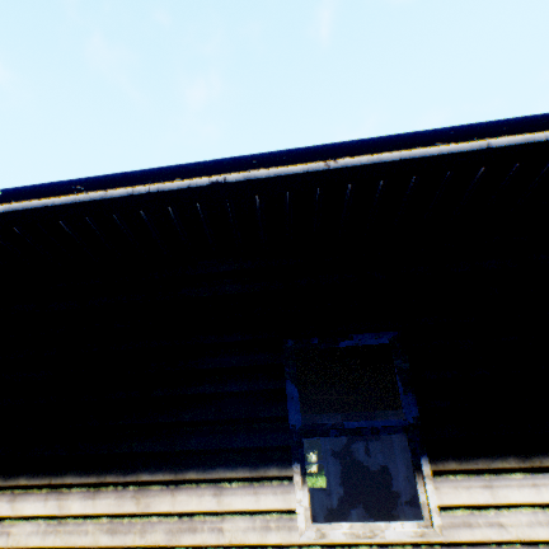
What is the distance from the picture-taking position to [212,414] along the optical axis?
337cm

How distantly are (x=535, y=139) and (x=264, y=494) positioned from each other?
123 inches

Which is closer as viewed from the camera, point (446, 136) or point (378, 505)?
point (446, 136)

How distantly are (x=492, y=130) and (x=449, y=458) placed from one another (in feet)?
7.69

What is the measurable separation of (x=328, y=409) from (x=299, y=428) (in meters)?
9.34

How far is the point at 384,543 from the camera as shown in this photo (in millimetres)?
2910

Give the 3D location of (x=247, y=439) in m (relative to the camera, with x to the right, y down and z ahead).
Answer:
(-0.24, 1.39, 3.27)

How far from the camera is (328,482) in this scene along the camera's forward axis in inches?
470

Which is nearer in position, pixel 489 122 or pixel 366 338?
pixel 489 122

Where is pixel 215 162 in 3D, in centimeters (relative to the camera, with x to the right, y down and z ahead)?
(-43, -76, 290)

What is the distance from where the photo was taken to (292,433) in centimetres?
327

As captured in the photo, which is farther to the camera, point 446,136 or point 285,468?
point 285,468

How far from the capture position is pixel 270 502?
9.99ft

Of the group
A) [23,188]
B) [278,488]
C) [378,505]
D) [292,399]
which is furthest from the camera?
[378,505]

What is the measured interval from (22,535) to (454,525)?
3428 mm

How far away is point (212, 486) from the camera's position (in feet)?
10.2

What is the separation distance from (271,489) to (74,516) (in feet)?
5.47

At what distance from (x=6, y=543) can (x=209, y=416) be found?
1991 mm

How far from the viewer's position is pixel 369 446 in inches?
486

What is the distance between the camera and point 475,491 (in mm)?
3067

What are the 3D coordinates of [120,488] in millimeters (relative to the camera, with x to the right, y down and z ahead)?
(-1303, 1809, 3103)

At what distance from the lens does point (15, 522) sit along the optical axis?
299 cm

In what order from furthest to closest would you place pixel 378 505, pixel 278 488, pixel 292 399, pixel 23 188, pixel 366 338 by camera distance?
pixel 378 505
pixel 366 338
pixel 292 399
pixel 278 488
pixel 23 188
